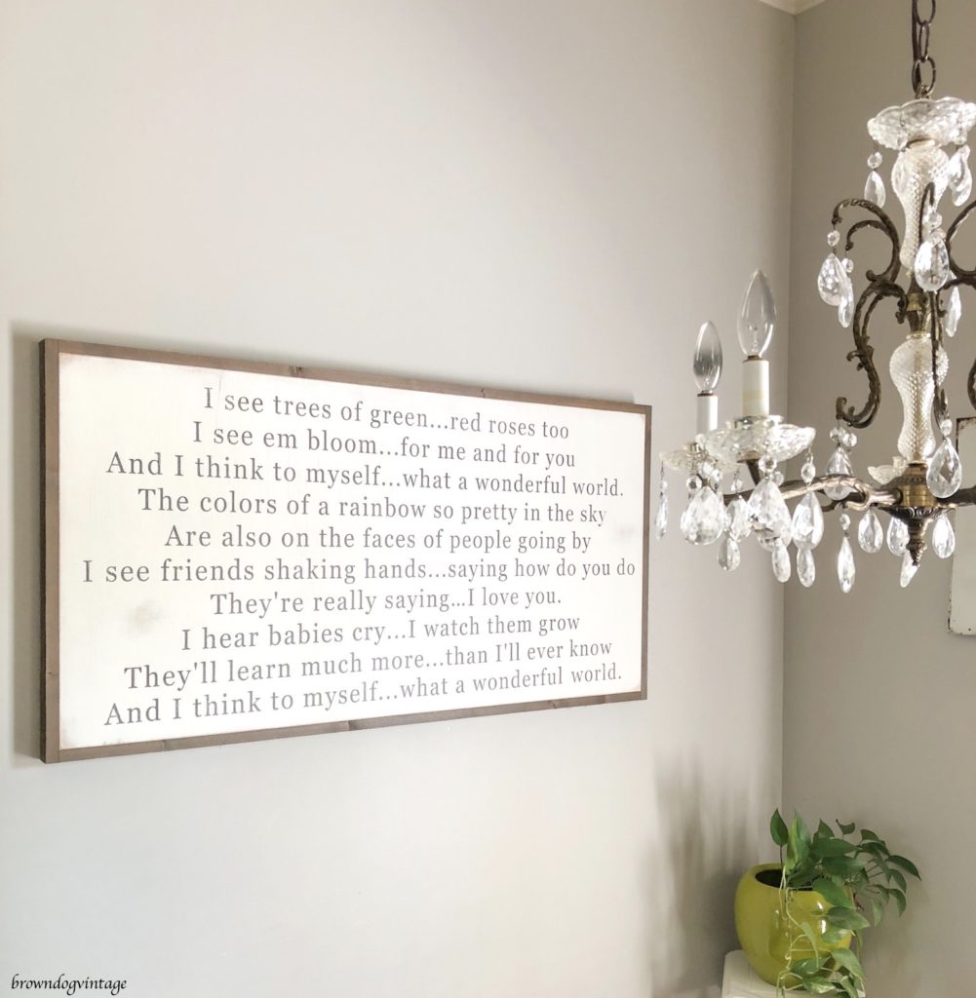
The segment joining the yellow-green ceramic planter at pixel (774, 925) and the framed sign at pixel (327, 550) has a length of 0.87 meters.
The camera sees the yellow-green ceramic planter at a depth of 2.08 meters.
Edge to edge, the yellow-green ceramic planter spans 0.18 meters.
